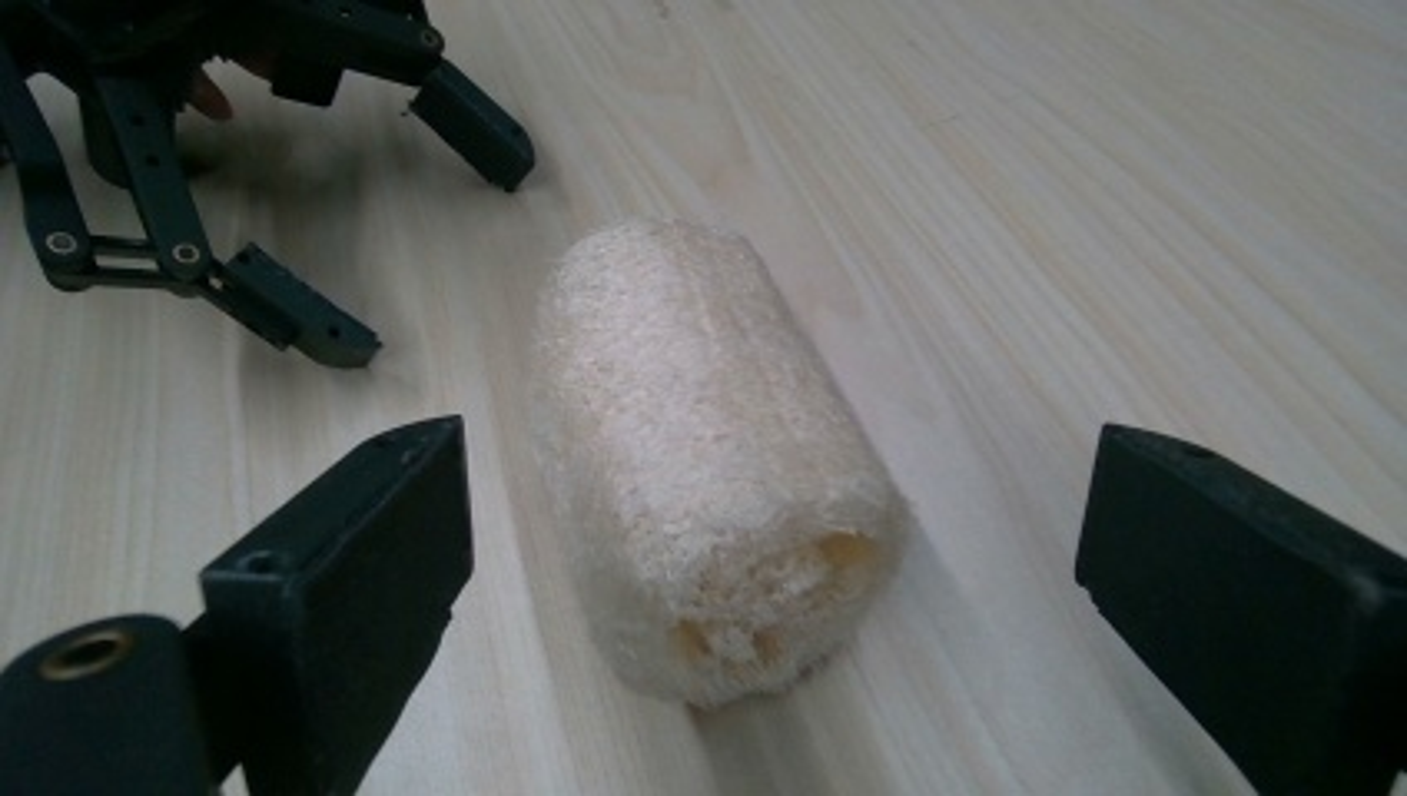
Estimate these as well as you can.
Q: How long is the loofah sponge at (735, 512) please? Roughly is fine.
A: about 10 centimeters
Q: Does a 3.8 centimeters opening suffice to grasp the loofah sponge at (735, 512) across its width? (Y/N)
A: N
